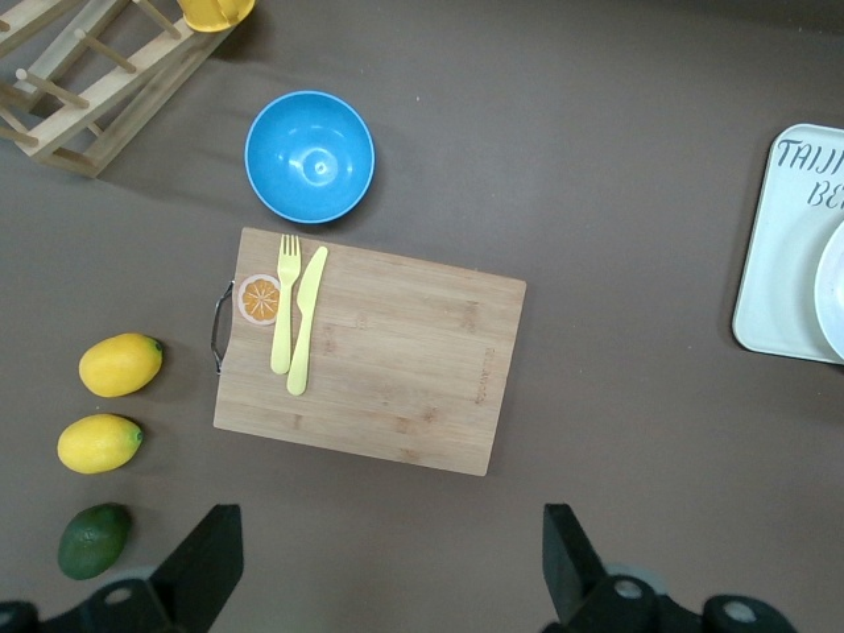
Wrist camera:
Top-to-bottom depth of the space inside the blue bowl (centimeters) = 3.7
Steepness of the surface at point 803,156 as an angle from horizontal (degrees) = 1
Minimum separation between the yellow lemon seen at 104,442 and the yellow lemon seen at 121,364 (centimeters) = 2.8
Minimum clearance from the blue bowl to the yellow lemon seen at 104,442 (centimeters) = 29.0
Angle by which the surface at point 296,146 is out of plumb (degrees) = 70
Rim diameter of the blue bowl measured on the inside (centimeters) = 12.4
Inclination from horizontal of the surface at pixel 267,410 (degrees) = 1
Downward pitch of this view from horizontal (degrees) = 85
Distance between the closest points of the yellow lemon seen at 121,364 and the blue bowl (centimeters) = 19.9
